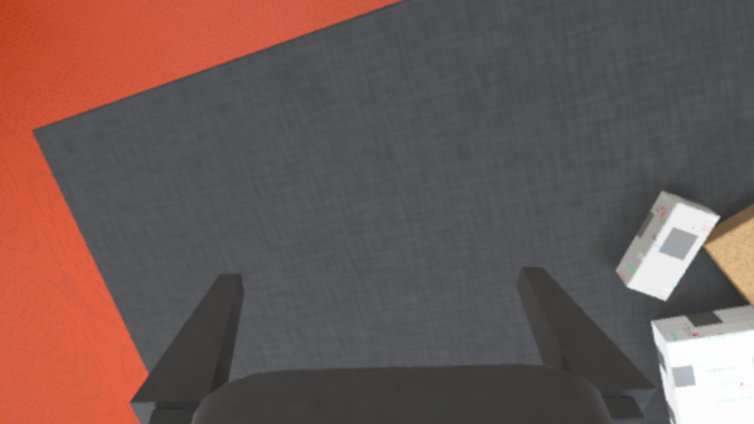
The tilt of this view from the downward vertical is 21 deg.
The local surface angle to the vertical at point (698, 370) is 90 deg.
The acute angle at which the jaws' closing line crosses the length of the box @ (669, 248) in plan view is 72 deg.
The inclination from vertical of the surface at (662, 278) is 90 deg.
